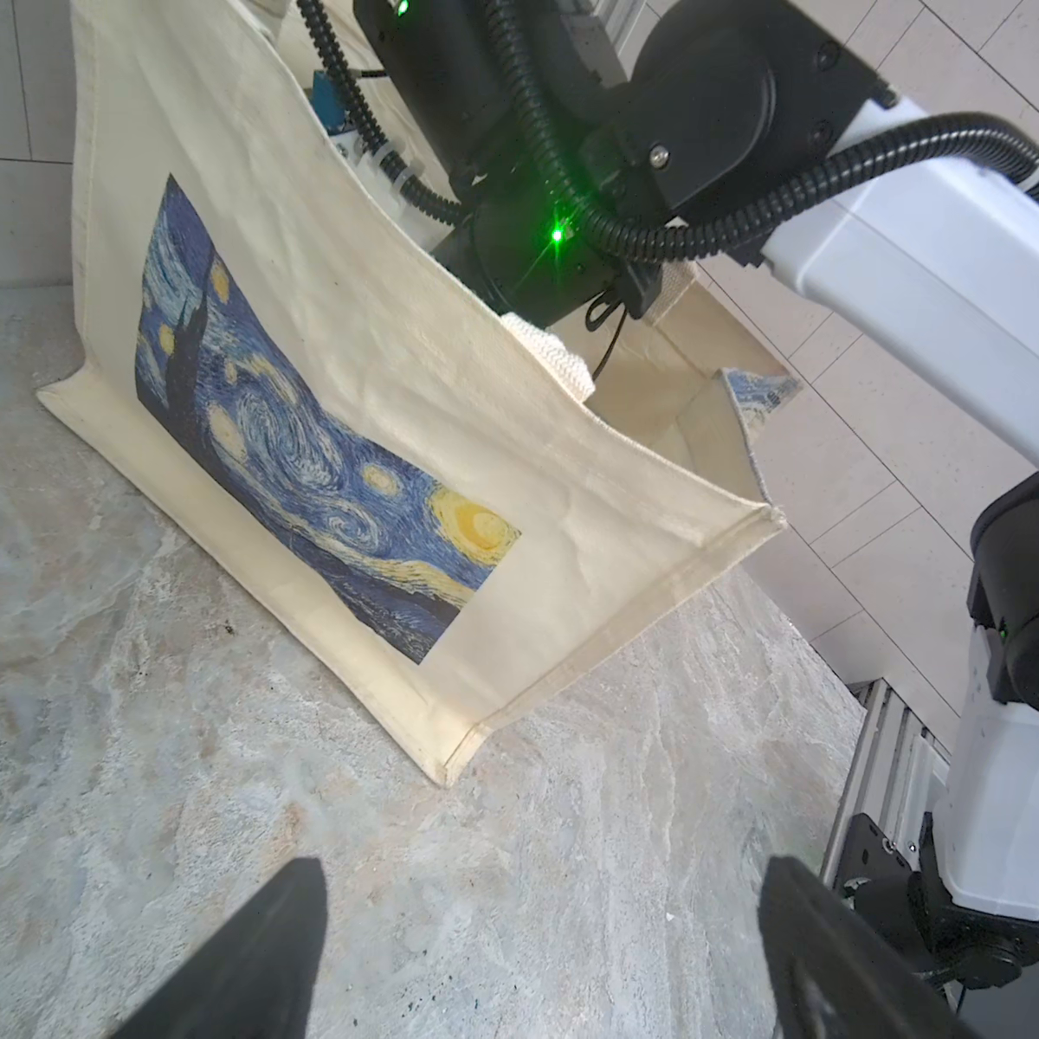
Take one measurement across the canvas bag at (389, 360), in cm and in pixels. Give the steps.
True size ~ 33.3 cm
Edges: (76, 58), (657, 618)
Size in pixels = sqrt((657 - 76)**2 + (618 - 58)**2) = 807 px
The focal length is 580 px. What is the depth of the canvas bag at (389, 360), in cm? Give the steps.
Depth = focal length * true size / size in pixels = 580 * 33.3 / 807 = 23.9 cm
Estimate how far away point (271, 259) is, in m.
0.223
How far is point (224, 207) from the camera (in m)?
0.229
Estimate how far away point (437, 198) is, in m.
0.253
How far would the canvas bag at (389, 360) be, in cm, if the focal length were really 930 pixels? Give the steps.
Depth = focal length * true size / size in pixels = 930 * 33.3 / 807 = 38.4 cm
